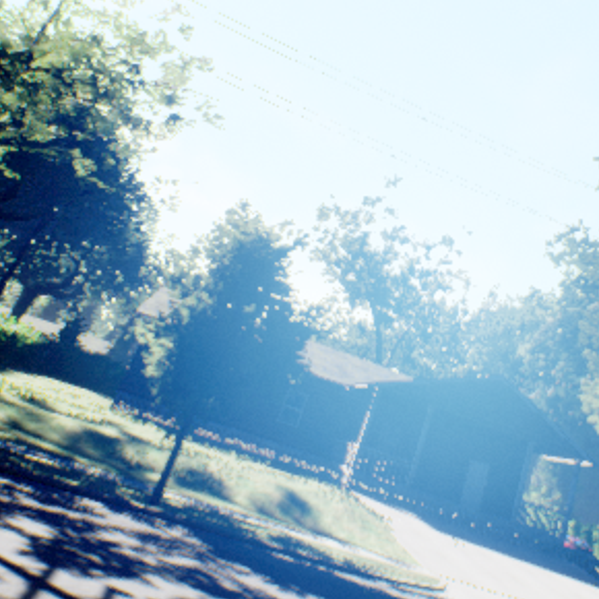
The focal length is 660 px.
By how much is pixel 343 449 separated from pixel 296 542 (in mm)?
16118

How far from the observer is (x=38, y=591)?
7.28 meters

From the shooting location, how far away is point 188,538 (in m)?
12.5

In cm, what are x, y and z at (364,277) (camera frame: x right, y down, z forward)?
(677, -228, 6498)

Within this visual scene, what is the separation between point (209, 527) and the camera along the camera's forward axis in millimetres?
13743

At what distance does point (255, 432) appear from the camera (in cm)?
3264

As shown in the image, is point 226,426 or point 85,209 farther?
point 85,209

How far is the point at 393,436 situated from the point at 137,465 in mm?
26355

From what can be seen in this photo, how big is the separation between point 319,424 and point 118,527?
72.2ft

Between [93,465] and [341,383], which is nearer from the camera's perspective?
[93,465]

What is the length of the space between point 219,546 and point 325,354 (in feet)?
79.6

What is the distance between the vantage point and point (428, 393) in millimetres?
28874

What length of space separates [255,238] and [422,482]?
899 inches

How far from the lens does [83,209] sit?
7869cm

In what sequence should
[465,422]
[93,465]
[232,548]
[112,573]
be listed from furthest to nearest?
[465,422]
[93,465]
[232,548]
[112,573]

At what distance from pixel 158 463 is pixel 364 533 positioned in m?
6.25

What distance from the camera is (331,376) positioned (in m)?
32.5

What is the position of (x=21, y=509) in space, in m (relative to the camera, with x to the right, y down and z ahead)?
(-3.79, 2.89, 10.78)

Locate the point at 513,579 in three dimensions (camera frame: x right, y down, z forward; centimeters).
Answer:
(660, 839, 2027)

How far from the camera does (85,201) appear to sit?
257 feet

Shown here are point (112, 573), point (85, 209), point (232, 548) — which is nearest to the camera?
point (112, 573)

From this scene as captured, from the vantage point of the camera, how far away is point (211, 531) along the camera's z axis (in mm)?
13736

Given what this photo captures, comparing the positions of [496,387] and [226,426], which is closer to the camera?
[496,387]
